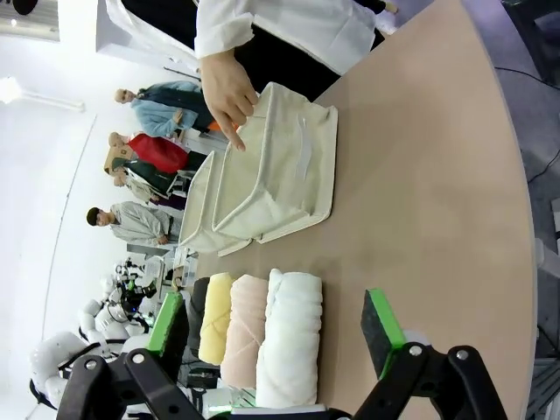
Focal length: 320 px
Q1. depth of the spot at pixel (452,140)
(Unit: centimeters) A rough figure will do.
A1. 31 cm.

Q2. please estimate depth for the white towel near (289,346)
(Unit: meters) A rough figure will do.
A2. 0.40 m.

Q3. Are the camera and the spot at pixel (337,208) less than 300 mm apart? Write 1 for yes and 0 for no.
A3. 0

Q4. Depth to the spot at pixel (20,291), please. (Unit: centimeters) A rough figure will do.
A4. 375 cm.

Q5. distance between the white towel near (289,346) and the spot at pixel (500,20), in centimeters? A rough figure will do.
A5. 155 cm.

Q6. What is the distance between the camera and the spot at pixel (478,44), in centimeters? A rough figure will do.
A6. 29 cm.

